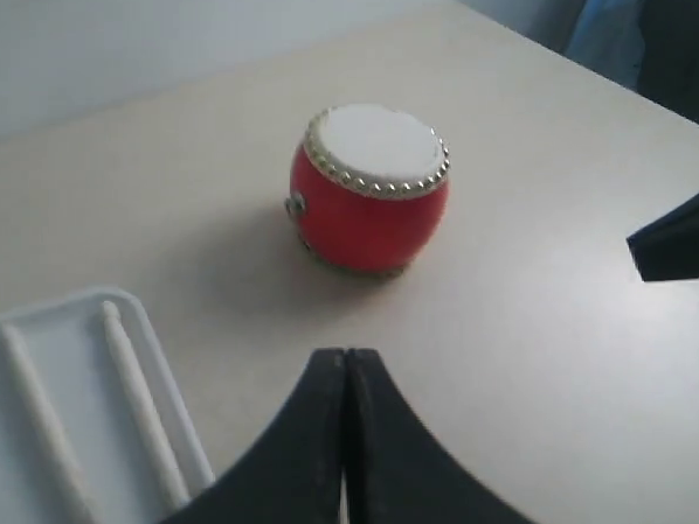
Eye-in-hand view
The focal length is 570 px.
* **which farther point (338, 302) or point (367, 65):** point (367, 65)
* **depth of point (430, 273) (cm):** 52.5
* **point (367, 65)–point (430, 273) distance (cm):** 38.2
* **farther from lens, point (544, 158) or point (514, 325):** point (544, 158)
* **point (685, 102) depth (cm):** 119.1
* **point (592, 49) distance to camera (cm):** 132.1
